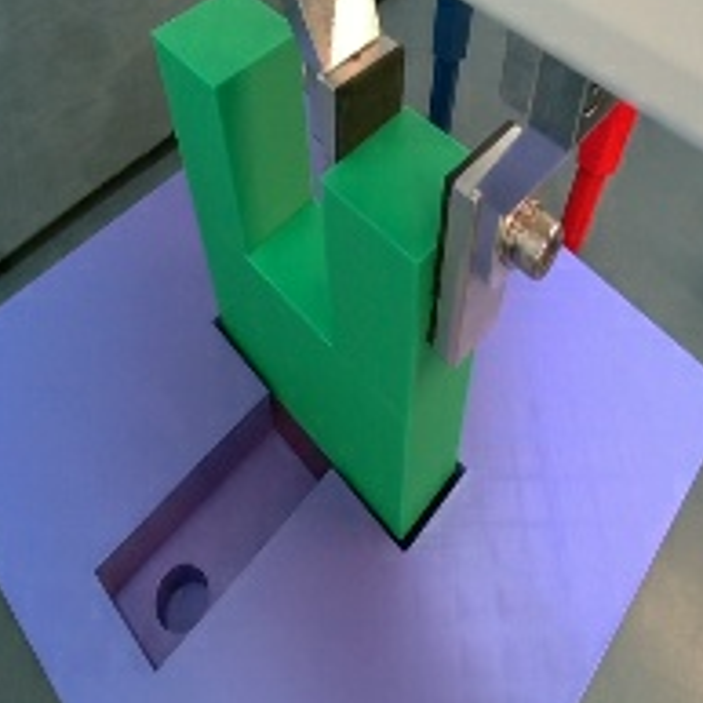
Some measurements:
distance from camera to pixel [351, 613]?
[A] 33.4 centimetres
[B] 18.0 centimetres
B

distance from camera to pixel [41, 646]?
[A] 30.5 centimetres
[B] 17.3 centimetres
B

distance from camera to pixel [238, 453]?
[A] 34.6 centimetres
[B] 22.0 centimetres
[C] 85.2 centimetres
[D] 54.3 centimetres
B

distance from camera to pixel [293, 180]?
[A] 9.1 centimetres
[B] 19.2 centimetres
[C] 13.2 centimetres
B

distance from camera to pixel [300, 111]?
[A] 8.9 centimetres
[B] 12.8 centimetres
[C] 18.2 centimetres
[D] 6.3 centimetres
C

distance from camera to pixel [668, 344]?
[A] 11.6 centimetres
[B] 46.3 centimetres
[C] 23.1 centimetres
C

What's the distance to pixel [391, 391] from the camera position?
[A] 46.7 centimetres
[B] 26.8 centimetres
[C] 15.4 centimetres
C

